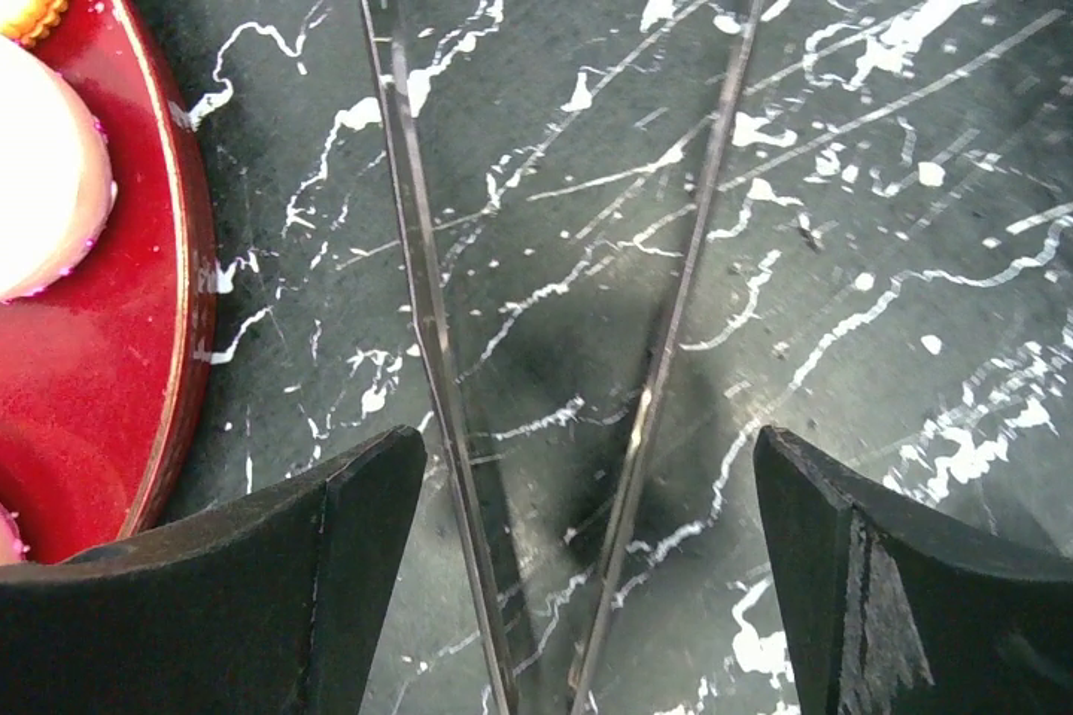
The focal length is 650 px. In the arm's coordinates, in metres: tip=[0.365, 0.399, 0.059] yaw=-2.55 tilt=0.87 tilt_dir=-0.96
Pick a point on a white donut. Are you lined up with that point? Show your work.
White donut: pixel (48, 170)
Spot straight below the gripper: (591, 425)
Offset right in the image ≈ -0.129 m
Offset up in the image ≈ 0.065 m
Image right, in the arm's axes = (cos(yaw), sin(yaw)) = (cos(-2.55), sin(-2.55)) = (-0.830, -0.558)
Image up, in the arm's axes = (-sin(yaw), cos(yaw)) = (0.558, -0.830)
Move = offset right × image right + offset up × image up = -0.129 × (-0.830, -0.558) + 0.065 × (0.558, -0.830) = (0.143, 0.018) m
New position = tip + move = (0.365, 0.399) + (0.143, 0.018) = (0.508, 0.417) m
Length of the move = √(0.143² + 0.018²) = 0.144 m
Lined up (within 0.02 m)? 0.144 ≥ 0.02, so no
